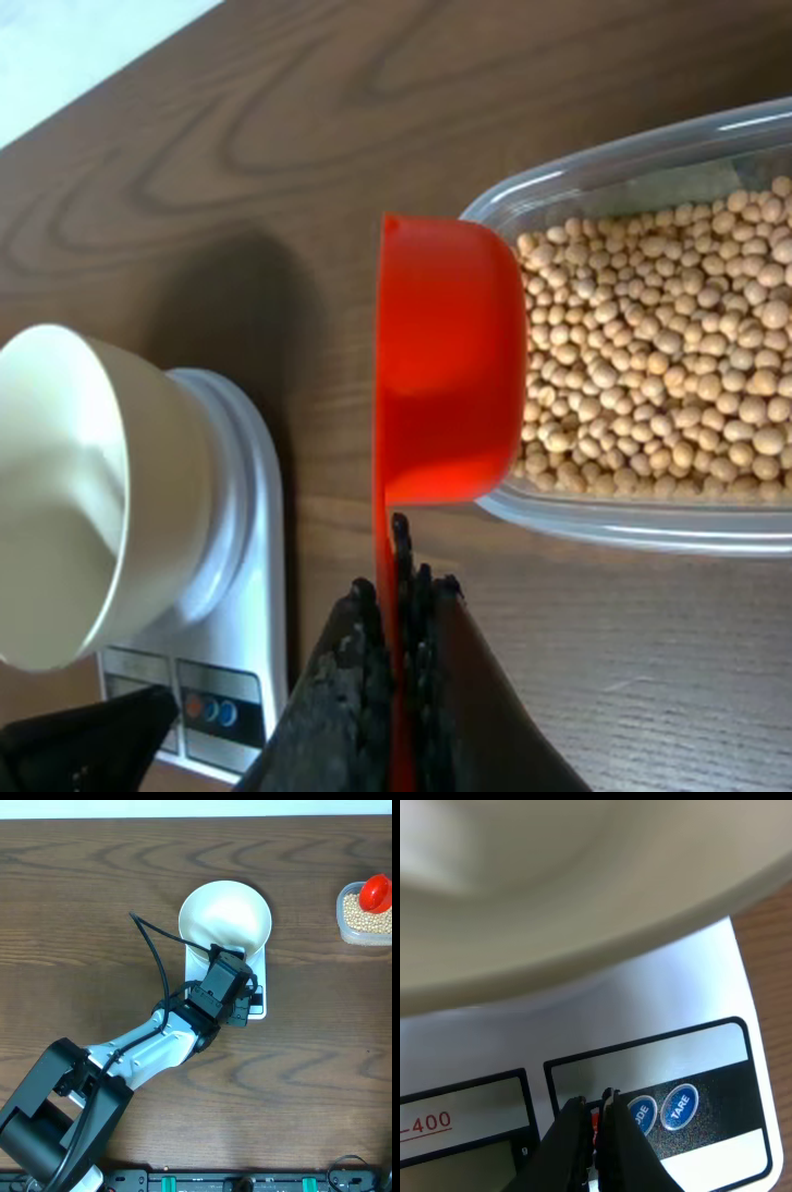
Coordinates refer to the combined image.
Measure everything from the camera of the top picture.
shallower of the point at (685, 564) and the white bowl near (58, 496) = The point at (685, 564)
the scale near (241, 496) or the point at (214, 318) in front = The scale near (241, 496)
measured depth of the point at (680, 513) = 8.0 inches
